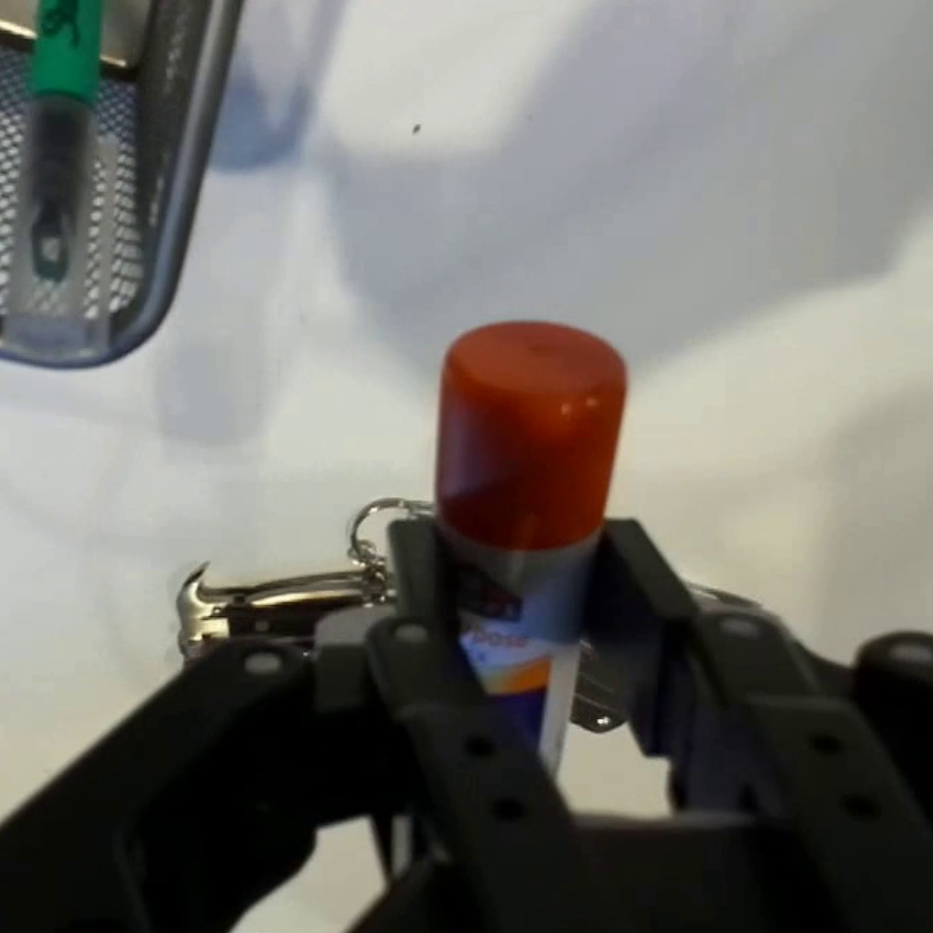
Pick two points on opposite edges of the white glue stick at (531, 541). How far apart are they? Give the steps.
True size ≈ 2.3 cm
Opposite edges: (438, 526), (592, 552)
Size in pixels = √((592 - 438)² + (552 - 526)²) = 156 px
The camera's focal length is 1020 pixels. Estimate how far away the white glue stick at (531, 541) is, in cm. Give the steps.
Depth = focal length × true size / size in pixels = 1020 × 2.3 / 156 = 15.0 cm
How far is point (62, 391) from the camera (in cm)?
29.1
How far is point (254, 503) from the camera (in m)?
0.317
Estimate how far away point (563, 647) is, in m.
0.163
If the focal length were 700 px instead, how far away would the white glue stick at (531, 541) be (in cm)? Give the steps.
Depth = focal length × true size / size in pixels = 700 × 2.3 / 156 = 10.3 cm
